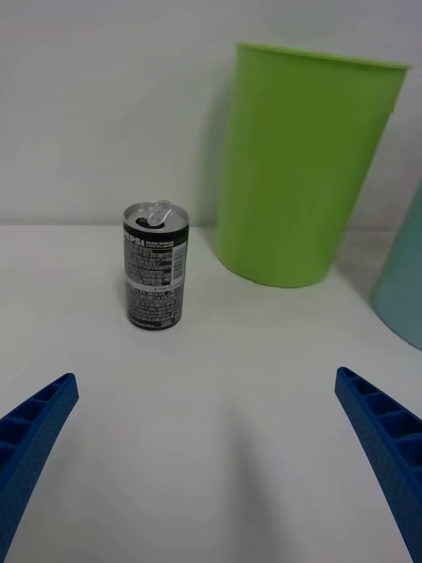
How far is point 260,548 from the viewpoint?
182mm

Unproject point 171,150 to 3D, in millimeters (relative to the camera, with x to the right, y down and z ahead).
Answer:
(-48, -167, 435)

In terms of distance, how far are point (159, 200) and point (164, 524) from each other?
378 mm

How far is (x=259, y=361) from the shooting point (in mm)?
296

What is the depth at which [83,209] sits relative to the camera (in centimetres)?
46.0

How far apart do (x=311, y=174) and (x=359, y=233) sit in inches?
10.31

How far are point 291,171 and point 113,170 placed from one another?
234 mm

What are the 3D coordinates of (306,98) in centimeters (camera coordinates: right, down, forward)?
(7.9, -15.1, 28.2)

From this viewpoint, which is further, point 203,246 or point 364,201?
point 364,201

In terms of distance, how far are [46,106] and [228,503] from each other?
425 millimetres

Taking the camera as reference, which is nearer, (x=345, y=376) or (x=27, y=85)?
(x=345, y=376)

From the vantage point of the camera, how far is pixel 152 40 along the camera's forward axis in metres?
0.366

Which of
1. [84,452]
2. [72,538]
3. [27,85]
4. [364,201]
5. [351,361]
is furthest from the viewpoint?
[364,201]

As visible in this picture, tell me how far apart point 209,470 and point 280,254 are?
9.01 inches

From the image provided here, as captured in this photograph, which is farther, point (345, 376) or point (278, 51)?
point (278, 51)

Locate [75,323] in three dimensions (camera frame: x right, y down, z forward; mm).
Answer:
(-121, 36, 311)

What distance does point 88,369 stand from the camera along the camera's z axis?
26.8 cm

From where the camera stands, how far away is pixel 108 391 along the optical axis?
0.829 feet

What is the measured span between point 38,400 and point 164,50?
1.266 ft

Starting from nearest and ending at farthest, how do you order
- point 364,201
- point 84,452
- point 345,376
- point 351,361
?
point 345,376 < point 84,452 < point 351,361 < point 364,201

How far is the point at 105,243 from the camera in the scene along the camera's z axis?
0.438m

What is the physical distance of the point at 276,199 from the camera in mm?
339

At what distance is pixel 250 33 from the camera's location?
0.375 m
